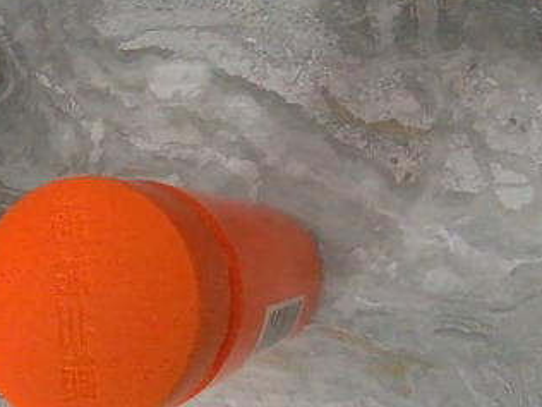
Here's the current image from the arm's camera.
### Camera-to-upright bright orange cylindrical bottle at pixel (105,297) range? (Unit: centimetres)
13.1 centimeters

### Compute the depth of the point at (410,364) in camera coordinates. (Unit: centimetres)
22.0 centimeters

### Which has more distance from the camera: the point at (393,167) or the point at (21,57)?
the point at (21,57)

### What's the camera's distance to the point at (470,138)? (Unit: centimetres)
21.9 centimeters

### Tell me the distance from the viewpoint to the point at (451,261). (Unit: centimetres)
21.9 centimeters

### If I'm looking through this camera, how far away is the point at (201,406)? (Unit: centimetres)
23.9 centimeters

